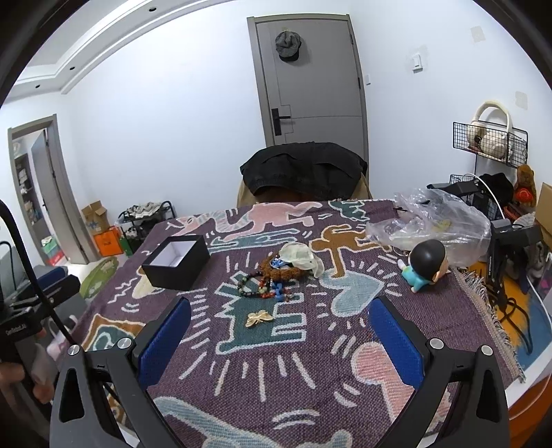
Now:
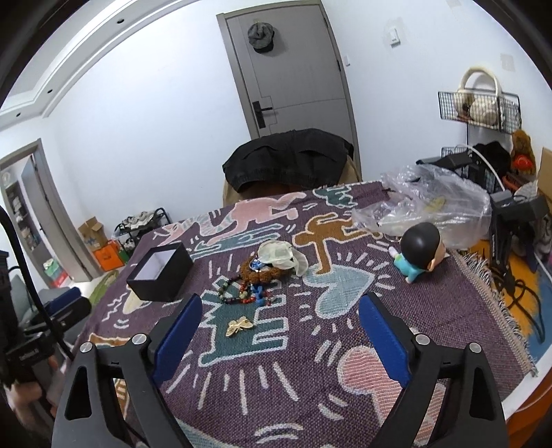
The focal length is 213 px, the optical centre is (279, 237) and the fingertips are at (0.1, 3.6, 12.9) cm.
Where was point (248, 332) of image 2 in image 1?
[267, 324]
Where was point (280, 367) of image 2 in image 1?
[299, 357]
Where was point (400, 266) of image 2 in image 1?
[407, 277]
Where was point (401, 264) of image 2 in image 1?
[408, 275]
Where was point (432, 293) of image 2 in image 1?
[434, 302]
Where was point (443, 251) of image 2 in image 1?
[446, 266]
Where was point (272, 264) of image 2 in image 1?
[292, 264]
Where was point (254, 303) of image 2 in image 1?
[273, 298]
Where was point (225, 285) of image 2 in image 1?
[244, 280]
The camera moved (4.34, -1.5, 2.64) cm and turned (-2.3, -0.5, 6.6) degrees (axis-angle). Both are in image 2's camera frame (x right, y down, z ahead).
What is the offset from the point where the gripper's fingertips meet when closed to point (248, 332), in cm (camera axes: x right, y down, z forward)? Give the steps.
In image 1: (267, 324)
Lens distortion: too large to triangulate
Estimated depth ≈ 27.7 cm
Right of the camera ≈ -4.3 cm
Down from the camera ≈ 13.4 cm
Offset = (right, down, depth) − fingertips = (-4.3, 13.4, 27.7) − (0.1, 3.6, 12.9) = (-4.4, 9.8, 14.8) cm
Between the fingers? no
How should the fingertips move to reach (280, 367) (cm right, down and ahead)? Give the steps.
In image 1: (299, 357)
Lens distortion: too large to triangulate
Estimated depth ≈ 22.0 cm
Right of the camera ≈ 0.1 cm
Down from the camera ≈ 15.6 cm
Offset = (right, down, depth) − fingertips = (0.1, 15.6, 22.0) − (0.1, 3.6, 12.9) = (0.0, 12.0, 9.1) cm
Between the fingers? no
